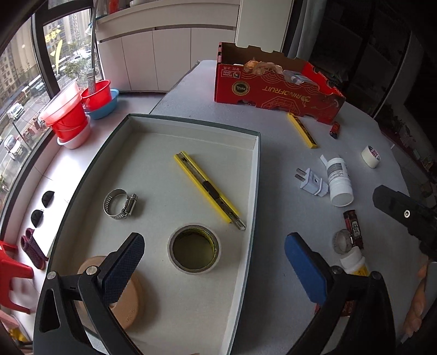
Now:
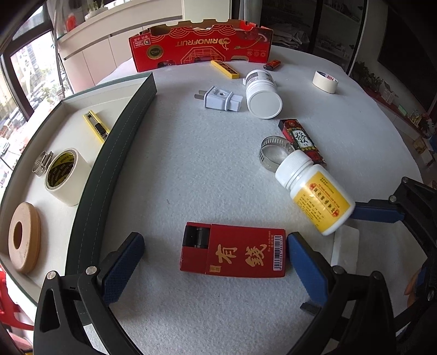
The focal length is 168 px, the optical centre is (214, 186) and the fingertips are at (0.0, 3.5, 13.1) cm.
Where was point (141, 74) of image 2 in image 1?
[243, 127]
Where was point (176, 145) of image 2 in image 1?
[286, 228]
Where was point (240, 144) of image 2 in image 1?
[323, 230]
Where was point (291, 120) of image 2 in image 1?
[352, 211]
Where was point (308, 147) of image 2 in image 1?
[357, 236]
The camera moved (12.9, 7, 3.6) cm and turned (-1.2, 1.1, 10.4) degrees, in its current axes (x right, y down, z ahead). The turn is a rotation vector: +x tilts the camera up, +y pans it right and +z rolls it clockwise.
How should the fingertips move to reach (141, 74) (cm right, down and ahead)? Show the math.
In image 1: (243, 127)
Lens distortion: too large to triangulate
Depth by eye ≈ 18.1 cm
Right of the camera ≈ -10.2 cm
Down from the camera ≈ -15.6 cm
From the fingertips = (right, down, depth) - fingertips = (-10.2, -15.6, 18.1) - (0.0, 3.5, 13.1) = (-10.2, -19.1, 5.0) cm
Between the fingers? no
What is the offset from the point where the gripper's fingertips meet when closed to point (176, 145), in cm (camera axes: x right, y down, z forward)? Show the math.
In image 1: (286, 228)
Lens distortion: too large to triangulate
Depth by eye ≈ 15.6 cm
Right of the camera ≈ -3.7 cm
Down from the camera ≈ -3.9 cm
From the fingertips = (right, down, depth) - fingertips = (-3.7, -3.9, 15.6) - (0.0, 3.5, 13.1) = (-3.7, -7.4, 2.5) cm
Between the fingers? no
